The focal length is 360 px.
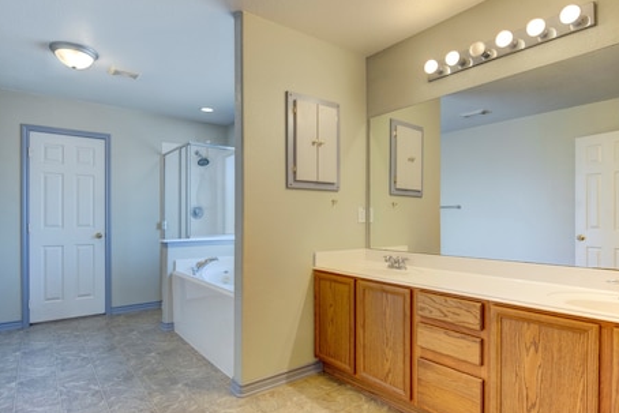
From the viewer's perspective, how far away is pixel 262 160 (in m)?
2.26

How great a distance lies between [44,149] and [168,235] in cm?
153

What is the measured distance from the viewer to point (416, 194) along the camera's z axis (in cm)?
261

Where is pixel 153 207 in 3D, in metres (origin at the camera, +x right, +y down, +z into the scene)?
(-1.92, 0.03, 4.31)

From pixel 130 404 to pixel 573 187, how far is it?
2.76 m

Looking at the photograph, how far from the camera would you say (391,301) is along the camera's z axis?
2.02m

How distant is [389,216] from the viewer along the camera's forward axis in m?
2.71

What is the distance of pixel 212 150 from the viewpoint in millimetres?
4255

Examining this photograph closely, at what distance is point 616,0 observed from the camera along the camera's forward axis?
1707mm

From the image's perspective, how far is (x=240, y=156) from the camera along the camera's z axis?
7.25 ft

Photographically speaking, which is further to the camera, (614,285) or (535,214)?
(535,214)

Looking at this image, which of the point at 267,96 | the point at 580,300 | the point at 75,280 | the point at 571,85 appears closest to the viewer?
the point at 580,300

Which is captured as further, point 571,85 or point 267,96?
point 267,96

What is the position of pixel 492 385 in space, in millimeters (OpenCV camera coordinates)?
(797, 784, 1568)

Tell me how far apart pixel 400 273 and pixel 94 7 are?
2.43 metres

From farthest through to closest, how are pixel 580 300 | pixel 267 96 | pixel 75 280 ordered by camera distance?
pixel 75 280 > pixel 267 96 > pixel 580 300

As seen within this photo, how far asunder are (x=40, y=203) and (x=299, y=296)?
9.93 ft

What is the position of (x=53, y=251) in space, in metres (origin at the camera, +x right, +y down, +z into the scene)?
(-2.71, 0.48, 3.66)

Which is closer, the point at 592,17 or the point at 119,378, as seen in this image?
the point at 592,17

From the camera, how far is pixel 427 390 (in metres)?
1.82

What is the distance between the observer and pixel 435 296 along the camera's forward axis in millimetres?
1798

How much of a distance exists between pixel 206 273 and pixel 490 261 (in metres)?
2.46

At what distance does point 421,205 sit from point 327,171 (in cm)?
70
